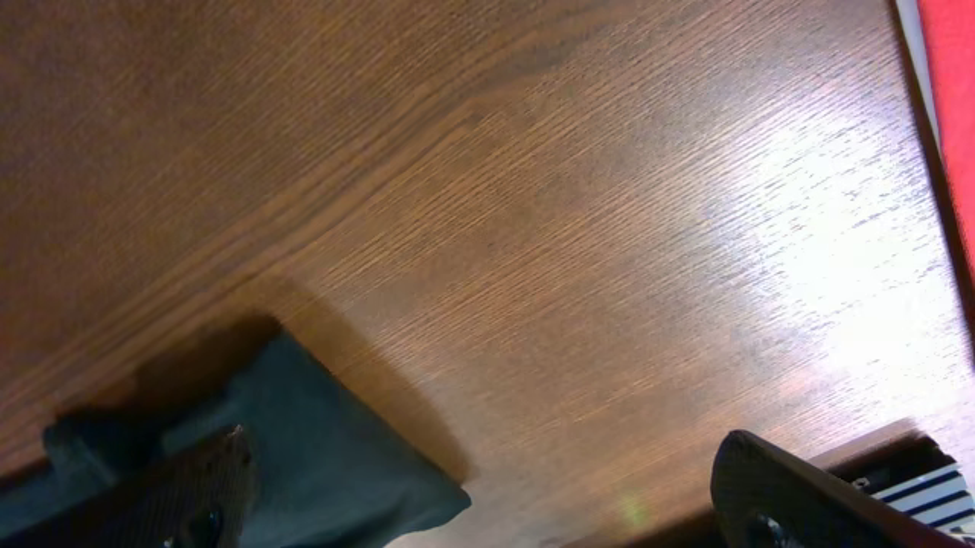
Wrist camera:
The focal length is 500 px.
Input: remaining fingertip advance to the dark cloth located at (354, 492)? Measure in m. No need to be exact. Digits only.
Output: 0.16
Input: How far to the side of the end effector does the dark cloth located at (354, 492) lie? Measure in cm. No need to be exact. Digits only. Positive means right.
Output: -8
